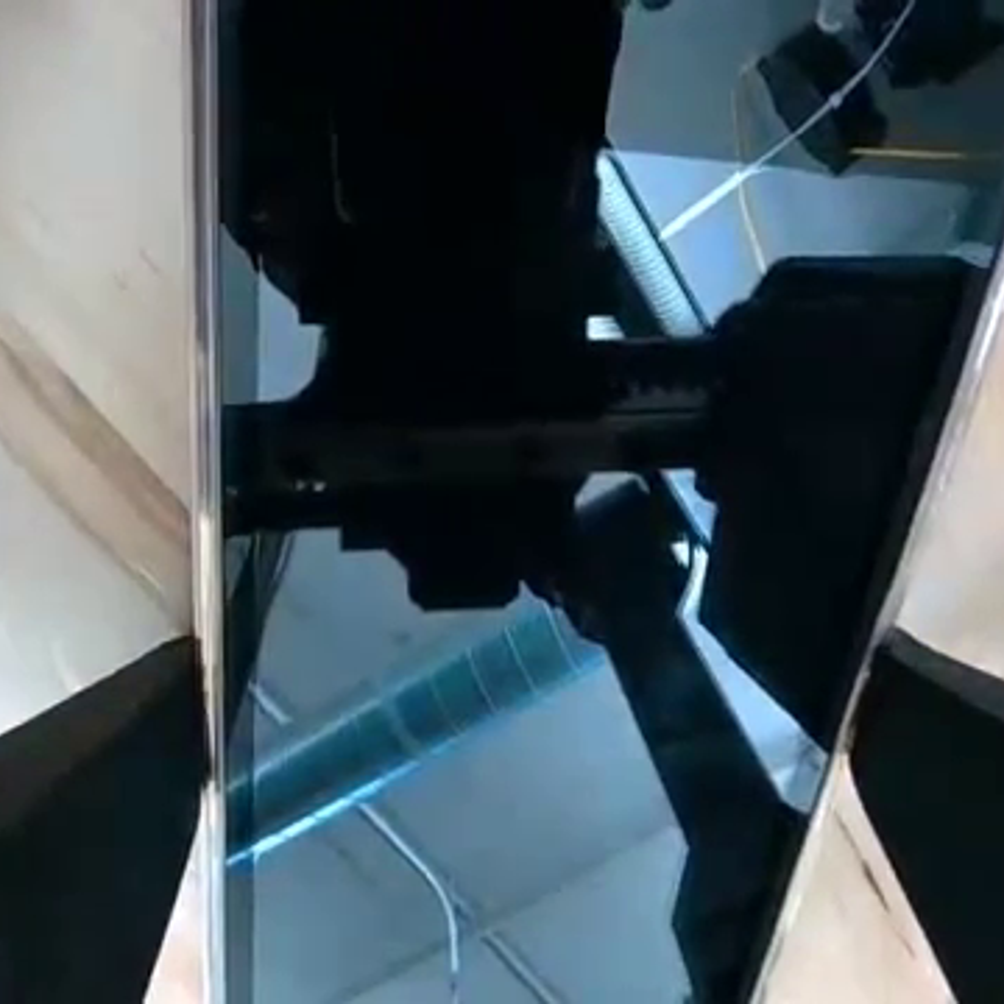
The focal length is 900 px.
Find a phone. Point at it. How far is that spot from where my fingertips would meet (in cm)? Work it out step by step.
Where the fingertips would meet: pixel (519, 660), depth ≈ 10.9 cm
Phone: pixel (614, 232), depth ≈ 7.7 cm
Ahead = object depth - fingertip depth = 7.7 - 10.9 = -3.2 cm
Right of the fingertips ≈ 0.5 cm
Down from the fingertips ≈ -4.2 cm
Straight-line distance = sqrt(ahead^2 + right^2 + down^2) = sqrt((-3.2)^2 + 0.5^2 + (-4.2)^2) = 5.3 cm
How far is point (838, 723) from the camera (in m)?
0.097
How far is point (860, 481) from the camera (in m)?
0.087
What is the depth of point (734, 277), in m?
0.079
